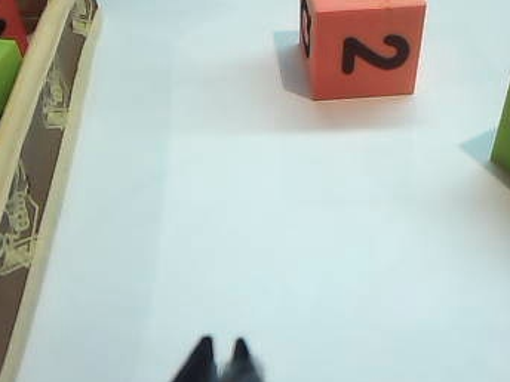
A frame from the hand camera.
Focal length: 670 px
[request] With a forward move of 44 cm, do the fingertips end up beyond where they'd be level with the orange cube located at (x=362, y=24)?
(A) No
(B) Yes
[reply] (B)
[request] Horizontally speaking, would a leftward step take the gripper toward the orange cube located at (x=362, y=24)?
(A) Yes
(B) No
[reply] (B)
